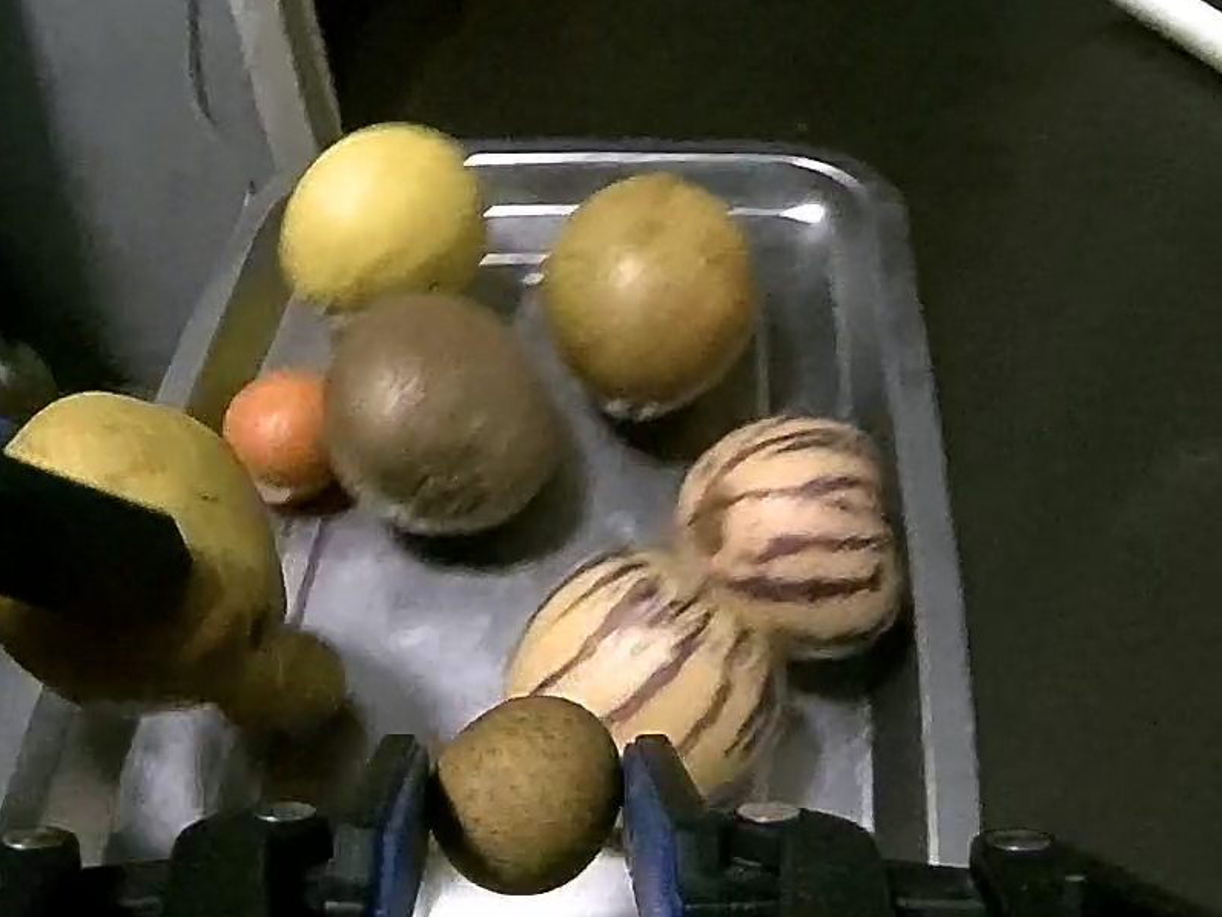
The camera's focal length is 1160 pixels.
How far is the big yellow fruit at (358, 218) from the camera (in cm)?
33.1
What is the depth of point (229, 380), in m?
0.322
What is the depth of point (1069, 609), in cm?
26.1
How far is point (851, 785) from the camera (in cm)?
24.0
